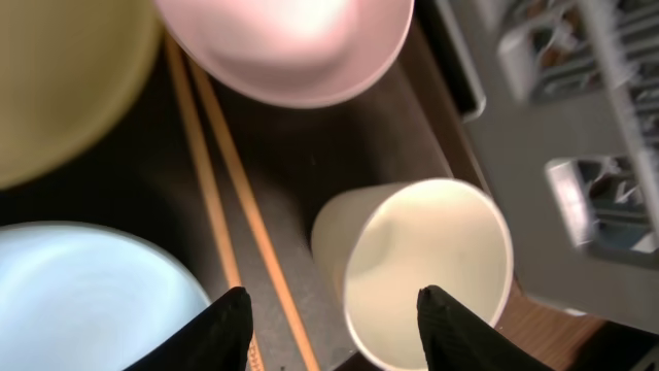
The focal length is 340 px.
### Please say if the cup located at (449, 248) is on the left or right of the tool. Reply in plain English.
With the gripper as reference, the cup located at (449, 248) sits to the right.

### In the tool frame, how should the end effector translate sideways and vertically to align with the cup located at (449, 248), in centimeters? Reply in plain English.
The alignment correction needed for the cup located at (449, 248) in the gripper's own frame is 6.0 cm right and 3.1 cm down.

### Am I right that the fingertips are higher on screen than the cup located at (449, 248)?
No.

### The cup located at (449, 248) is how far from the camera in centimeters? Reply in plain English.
Measured from the camera, the cup located at (449, 248) is 16.9 cm away.

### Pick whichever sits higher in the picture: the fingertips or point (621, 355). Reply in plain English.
In the picture, the fingertips appear higher than point (621, 355).

